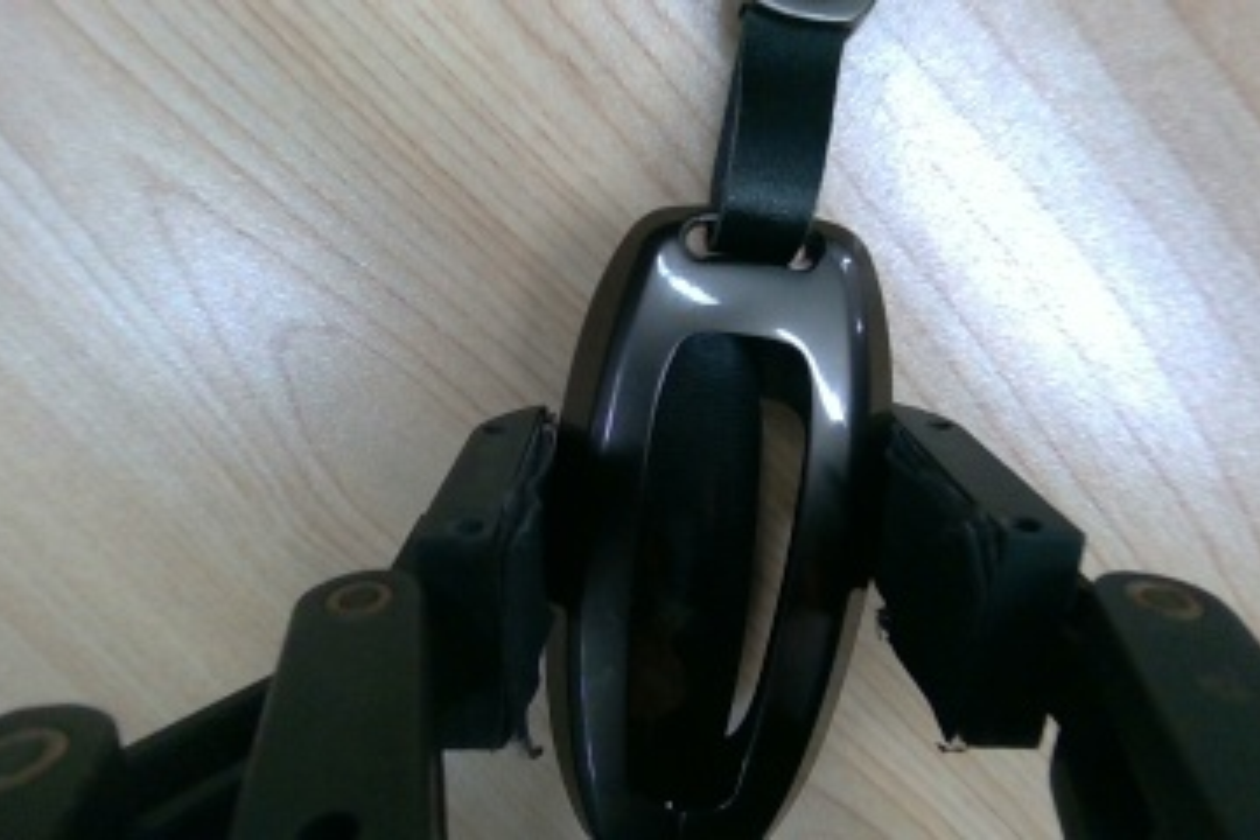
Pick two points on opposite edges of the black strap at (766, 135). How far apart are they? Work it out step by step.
Real size ≈ 1.1 cm
Endpoints: (725, 127), (828, 147)
Size in the image = √((828 - 725)² + (147 - 127)²) = 105 px
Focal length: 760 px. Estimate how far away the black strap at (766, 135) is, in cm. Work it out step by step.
Depth = focal length · real size / size in the image = 760 · 1.1 / 105 = 8.0 cm
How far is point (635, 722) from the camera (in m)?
0.09
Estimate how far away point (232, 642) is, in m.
0.13
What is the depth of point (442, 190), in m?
0.11
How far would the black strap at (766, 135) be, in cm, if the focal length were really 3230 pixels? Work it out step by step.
Depth = focal length · real size / size in the image = 3230 · 1.1 / 105 = 33.8 cm
